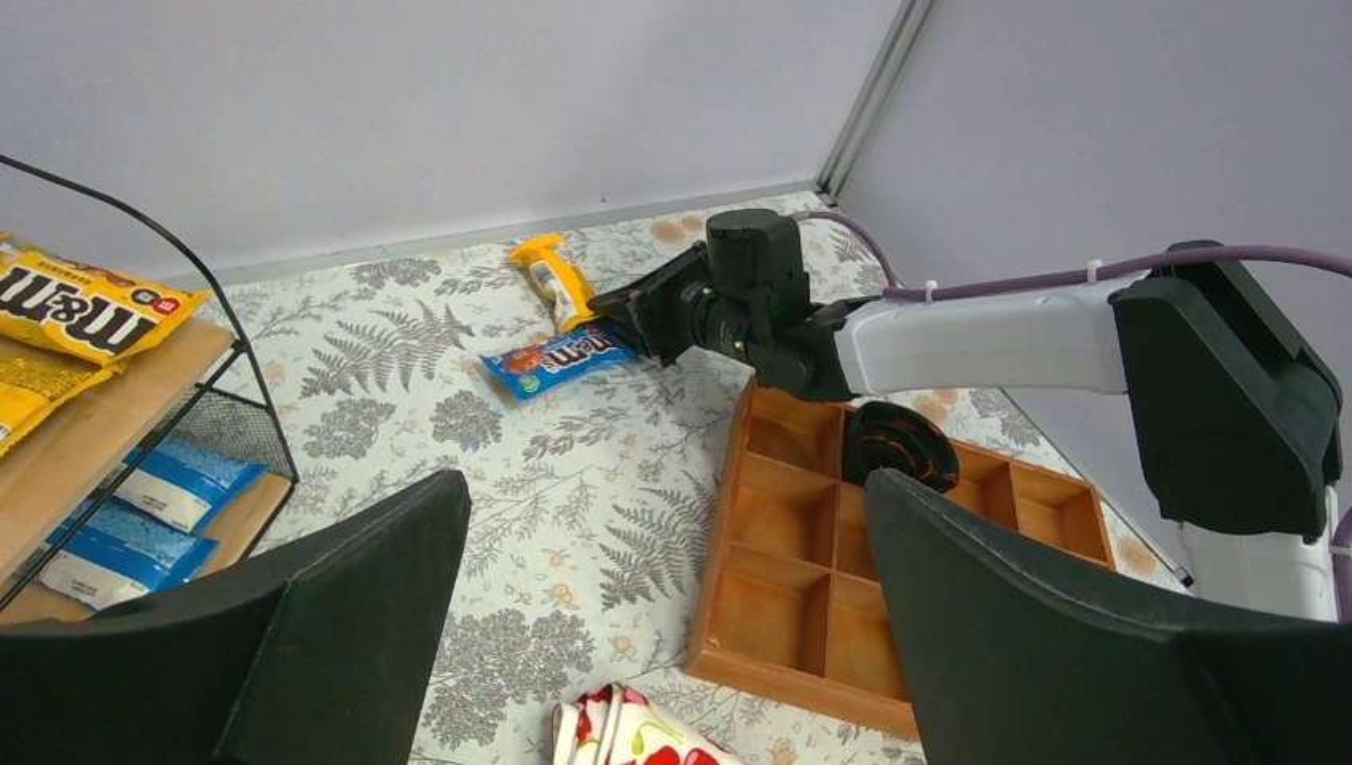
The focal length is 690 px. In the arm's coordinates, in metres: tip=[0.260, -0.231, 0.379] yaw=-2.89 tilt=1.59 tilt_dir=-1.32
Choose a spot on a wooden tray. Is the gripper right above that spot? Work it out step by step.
Wooden tray: at (791, 638)
Where the gripper would land: below the image
Gap right in the image: about 0.184 m
Gap up in the image: about 0.114 m
Image right, in the arm's axes = (cos(yaw), sin(yaw)) = (cos(-2.89), sin(-2.89)) = (-0.969, -0.249)
Image up, in the arm's axes = (-sin(yaw), cos(yaw)) = (0.249, -0.969)
Move = gap right * image right + gap up * image up = 0.184 * (-0.969, -0.249) + 0.114 * (0.249, -0.969) = (-0.150, -0.156) m
New position = tip + move = (0.260, -0.231) + (-0.150, -0.156) = (0.110, -0.387) m
Distance to move = sqrt((-0.150)^2 + (-0.156)^2) = 0.216 m
Lined up (within 0.02 m)? 0.216 >= 0.02, so no
